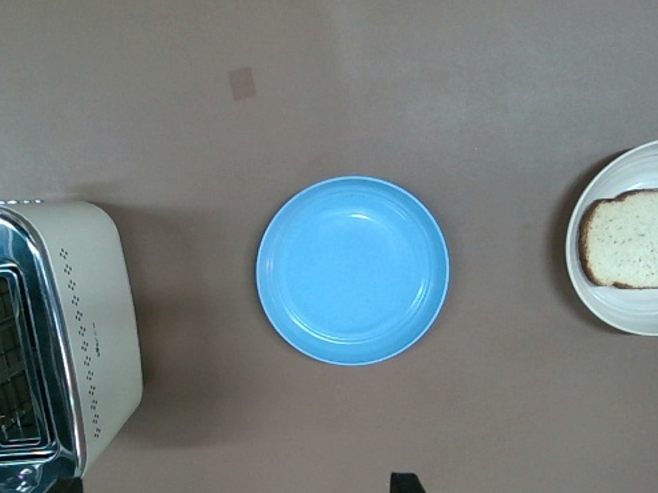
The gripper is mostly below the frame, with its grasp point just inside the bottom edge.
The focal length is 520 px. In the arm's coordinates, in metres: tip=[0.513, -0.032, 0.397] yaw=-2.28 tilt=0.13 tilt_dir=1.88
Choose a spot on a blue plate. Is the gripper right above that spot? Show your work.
Blue plate: pixel (353, 260)
Going straight down, the gripper lands at: (289, 272)
Error right in the picture ≈ 0.068 m
Error up in the picture ≈ 0.011 m
Picture right, in the arm's axes = (cos(yaw), sin(yaw)) = (cos(-2.28), sin(-2.28)) = (-0.651, -0.759)
Picture up, in the arm's axes = (-sin(yaw), cos(yaw)) = (0.759, -0.651)
Move = error right × picture right + error up × picture up = 0.068 × (-0.651, -0.759) + 0.011 × (0.759, -0.651) = (-0.036, -0.059) m
New position = tip + move = (0.513, -0.032) + (-0.036, -0.059) = (0.477, -0.091) m
Length of the move = √((-0.036)² + (-0.059)²) = 0.069 m
Lined up (within 0.02 m)? 0.069 ≥ 0.02, so no
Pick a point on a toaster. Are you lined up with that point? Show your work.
Toaster: pixel (33, 269)
Going straight down, the gripper lands at: (289, 272)
Error right in the picture ≈ -0.187 m
Error up in the picture ≈ 0.034 m
Picture right, in the arm's axes = (cos(yaw), sin(yaw)) = (cos(-2.28), sin(-2.28)) = (-0.651, -0.759)
Picture up, in the arm's axes = (-sin(yaw), cos(yaw)) = (0.759, -0.651)
Move = error right × picture right + error up × picture up = -0.187 × (-0.651, -0.759) + 0.034 × (0.759, -0.651) = (0.148, 0.120) m
New position = tip + move = (0.513, -0.032) + (0.148, 0.120) = (0.661, 0.088) m
Length of the move = √(0.148² + 0.120²) = 0.191 m
Lined up (within 0.02 m)? 0.191 ≥ 0.02, so no
